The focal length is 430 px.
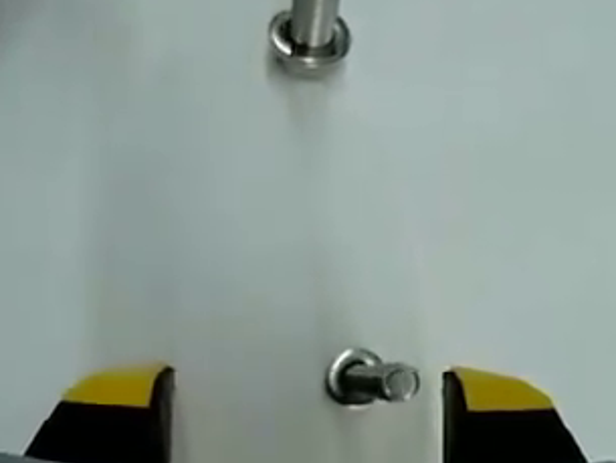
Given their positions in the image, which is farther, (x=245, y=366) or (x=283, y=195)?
(x=283, y=195)

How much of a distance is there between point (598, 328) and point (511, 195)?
77 millimetres

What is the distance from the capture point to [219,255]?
15.8 cm

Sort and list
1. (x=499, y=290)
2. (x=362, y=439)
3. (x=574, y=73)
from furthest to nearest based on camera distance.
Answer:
(x=574, y=73)
(x=499, y=290)
(x=362, y=439)

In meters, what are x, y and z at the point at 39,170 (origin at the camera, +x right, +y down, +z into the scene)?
(-0.118, -0.024, 0.160)

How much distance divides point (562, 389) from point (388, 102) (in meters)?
0.15

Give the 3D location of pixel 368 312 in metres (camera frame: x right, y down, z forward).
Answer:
(0.022, 0.030, 0.157)

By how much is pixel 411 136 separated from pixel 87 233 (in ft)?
0.47

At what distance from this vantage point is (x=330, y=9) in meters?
0.15

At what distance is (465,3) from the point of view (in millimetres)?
219

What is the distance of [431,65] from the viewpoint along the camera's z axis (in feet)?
0.65

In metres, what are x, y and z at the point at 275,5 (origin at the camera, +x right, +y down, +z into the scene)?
(-0.016, -0.118, 0.202)

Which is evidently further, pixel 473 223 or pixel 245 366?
pixel 473 223

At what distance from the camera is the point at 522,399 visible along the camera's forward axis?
0.287 ft

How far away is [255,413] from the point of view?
14.1 cm

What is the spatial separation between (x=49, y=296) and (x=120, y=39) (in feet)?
0.43

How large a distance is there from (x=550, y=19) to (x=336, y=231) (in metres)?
0.21

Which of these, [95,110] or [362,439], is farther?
[95,110]

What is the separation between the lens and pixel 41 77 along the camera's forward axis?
6.90 inches

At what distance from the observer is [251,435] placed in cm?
13.8

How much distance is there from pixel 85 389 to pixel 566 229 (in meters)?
0.20

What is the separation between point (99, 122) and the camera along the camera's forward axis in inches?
6.71

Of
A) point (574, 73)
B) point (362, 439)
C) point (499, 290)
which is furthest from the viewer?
point (574, 73)
